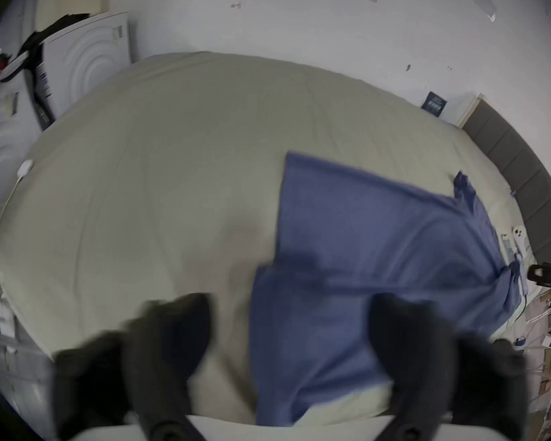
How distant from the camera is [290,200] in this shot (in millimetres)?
252

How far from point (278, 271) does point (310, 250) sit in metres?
0.047

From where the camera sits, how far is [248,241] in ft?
0.704

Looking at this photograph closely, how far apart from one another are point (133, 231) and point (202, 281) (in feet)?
0.361

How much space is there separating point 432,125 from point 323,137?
708mm

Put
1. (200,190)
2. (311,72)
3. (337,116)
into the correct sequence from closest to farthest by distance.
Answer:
(200,190) < (337,116) < (311,72)

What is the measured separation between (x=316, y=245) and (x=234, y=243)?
3.75 inches

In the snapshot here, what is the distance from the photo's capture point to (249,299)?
182 mm

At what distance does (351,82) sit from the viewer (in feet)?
2.105

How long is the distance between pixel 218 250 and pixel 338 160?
0.810 feet

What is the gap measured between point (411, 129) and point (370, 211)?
48.1 cm

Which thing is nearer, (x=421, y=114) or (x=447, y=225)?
(x=447, y=225)

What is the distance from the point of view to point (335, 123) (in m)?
0.384

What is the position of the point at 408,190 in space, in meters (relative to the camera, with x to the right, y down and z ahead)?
(0.249, -0.054, 0.298)

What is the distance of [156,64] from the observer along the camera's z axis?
52.7 centimetres

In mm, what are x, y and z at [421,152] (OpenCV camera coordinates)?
(411, -189, 410)

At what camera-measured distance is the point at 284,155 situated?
0.296 meters

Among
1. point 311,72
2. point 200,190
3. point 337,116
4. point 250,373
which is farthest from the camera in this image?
point 311,72

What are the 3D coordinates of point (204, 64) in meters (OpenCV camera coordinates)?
(-0.286, -0.584, 0.535)

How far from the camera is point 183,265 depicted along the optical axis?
189 millimetres

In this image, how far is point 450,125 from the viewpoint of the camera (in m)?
0.728

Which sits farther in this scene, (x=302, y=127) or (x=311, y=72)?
(x=311, y=72)

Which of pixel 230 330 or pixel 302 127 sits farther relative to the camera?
pixel 302 127
